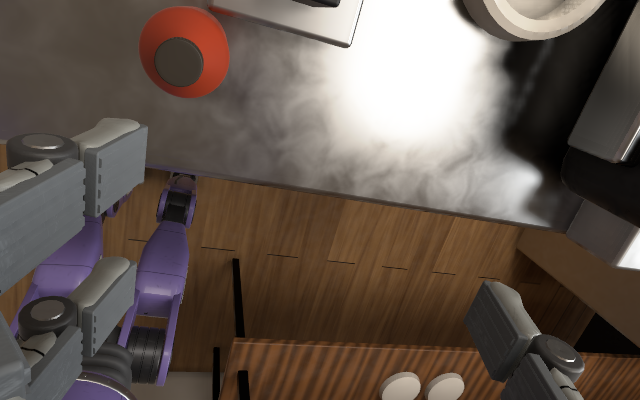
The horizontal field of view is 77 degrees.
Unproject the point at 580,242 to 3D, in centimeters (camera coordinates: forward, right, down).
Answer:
(77.6, 49.8, 8.1)

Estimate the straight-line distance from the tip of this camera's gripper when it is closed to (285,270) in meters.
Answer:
1.712

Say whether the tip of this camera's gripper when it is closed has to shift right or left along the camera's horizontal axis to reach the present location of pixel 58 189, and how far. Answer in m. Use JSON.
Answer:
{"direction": "left", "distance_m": 0.055}

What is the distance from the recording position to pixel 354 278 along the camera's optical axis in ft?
6.359

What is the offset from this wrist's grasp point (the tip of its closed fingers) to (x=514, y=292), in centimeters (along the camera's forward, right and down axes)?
(-0.4, 7.4, 1.0)

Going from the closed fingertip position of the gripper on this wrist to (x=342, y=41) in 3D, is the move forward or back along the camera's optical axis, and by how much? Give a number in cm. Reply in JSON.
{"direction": "forward", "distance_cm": 35.4}

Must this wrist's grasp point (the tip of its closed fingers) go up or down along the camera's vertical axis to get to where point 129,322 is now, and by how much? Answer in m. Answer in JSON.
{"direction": "down", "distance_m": 0.208}

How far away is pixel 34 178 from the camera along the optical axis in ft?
0.283

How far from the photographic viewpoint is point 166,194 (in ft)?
3.444

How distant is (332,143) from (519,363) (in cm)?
51.6

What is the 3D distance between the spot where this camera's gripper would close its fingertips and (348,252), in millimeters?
1732

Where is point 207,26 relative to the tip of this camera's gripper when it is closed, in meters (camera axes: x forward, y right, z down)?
(0.221, -0.100, -0.183)

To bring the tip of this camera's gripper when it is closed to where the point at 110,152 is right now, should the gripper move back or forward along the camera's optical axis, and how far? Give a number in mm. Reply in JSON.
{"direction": "back", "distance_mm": 42}

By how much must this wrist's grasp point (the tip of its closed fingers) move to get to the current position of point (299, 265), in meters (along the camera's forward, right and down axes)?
(1.684, -0.090, 0.273)

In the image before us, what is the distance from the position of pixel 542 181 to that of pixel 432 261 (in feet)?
4.285

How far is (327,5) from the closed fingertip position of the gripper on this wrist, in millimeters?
324

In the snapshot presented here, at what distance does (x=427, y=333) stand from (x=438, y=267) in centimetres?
43.2

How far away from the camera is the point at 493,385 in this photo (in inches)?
59.62

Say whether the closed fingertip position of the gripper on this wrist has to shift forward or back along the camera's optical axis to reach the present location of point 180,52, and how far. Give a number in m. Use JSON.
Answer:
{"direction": "forward", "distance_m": 0.175}

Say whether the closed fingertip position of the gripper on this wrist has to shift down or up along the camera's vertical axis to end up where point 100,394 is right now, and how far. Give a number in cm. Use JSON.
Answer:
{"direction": "down", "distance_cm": 25.7}
